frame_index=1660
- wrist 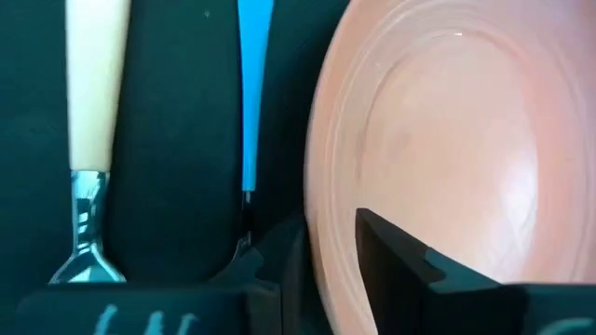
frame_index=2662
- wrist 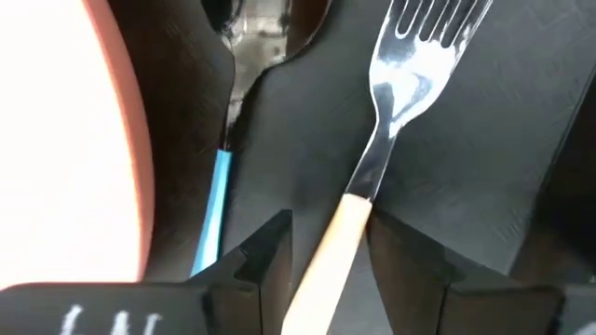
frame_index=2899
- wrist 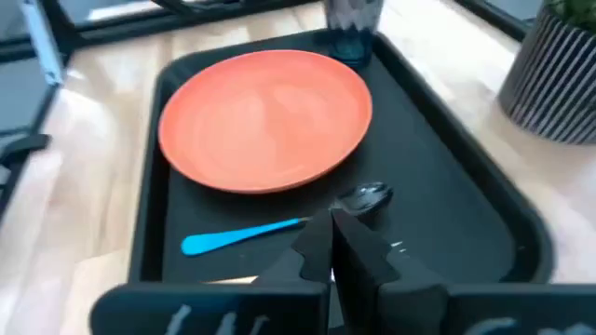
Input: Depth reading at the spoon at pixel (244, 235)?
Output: 291 mm
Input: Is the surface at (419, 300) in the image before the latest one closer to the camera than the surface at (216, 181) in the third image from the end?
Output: Yep
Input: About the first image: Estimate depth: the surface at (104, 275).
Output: 97 mm
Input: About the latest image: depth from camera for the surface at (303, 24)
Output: 546 mm
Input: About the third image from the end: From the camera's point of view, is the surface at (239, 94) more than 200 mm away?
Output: Nope
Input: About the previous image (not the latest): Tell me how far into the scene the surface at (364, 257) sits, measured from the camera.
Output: 119 mm
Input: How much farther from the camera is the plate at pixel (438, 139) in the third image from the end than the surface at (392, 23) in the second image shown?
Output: 50 mm
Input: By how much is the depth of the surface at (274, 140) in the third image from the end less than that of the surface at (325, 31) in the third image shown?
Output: 375 mm
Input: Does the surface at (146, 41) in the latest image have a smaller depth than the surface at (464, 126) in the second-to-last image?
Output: Nope
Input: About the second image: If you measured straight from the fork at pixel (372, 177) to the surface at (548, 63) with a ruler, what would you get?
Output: 59 mm
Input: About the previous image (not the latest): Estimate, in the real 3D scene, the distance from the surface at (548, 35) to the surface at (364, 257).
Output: 91 mm
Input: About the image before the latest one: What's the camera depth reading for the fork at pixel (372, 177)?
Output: 106 mm
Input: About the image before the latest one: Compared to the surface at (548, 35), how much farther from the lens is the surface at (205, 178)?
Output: 38 mm
